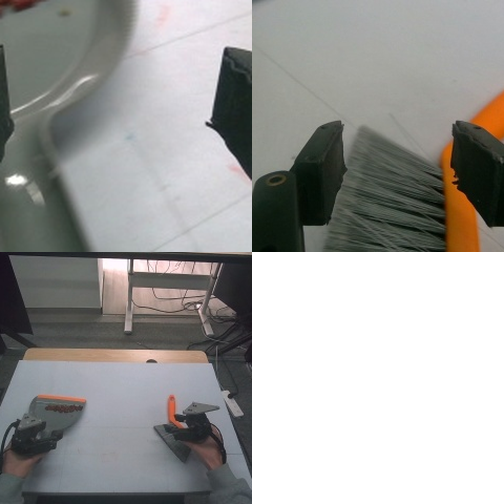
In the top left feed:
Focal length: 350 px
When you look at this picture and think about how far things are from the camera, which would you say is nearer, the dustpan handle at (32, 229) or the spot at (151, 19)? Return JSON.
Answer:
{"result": "dustpan handle at (32, 229)"}
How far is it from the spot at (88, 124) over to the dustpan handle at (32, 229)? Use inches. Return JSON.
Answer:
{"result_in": 2.2}
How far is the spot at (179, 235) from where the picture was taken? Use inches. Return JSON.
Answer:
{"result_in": 6.2}
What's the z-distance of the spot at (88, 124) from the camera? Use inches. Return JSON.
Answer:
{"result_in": 6.7}
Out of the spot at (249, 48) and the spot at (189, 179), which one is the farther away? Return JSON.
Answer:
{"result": "spot at (249, 48)"}
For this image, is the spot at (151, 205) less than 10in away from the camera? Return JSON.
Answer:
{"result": true}
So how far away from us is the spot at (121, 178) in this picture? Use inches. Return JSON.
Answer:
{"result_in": 6.4}
